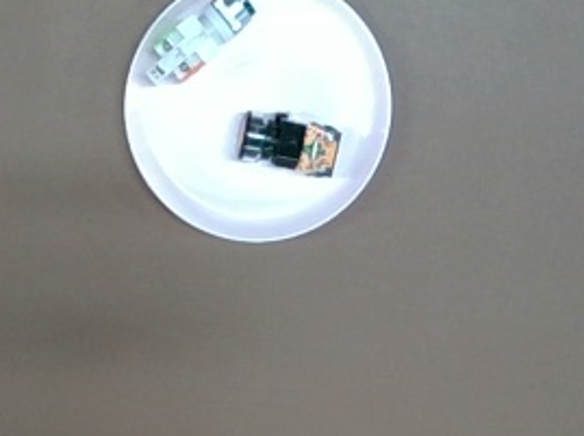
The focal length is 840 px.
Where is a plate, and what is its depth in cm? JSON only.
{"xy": [307, 59], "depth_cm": 58.2}
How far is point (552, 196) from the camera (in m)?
0.61
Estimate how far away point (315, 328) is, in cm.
63.5
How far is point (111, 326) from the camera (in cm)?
63.4
